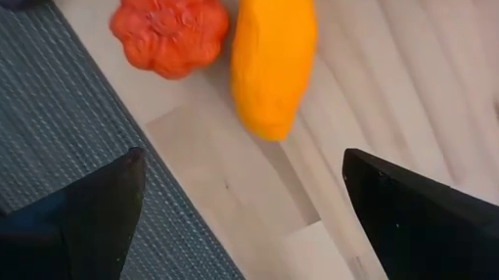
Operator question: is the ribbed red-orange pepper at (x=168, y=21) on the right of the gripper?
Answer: nope
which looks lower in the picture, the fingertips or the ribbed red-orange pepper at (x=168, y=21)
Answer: the fingertips
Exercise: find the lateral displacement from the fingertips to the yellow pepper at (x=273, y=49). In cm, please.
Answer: 2.4 right
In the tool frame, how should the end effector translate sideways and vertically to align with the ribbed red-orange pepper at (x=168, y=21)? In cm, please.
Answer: 4.3 left, then 3.6 up
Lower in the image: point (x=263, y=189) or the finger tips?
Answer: point (x=263, y=189)
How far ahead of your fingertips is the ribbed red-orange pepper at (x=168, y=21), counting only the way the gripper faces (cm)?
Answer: 10.9
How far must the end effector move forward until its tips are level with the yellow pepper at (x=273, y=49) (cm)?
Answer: 11.0
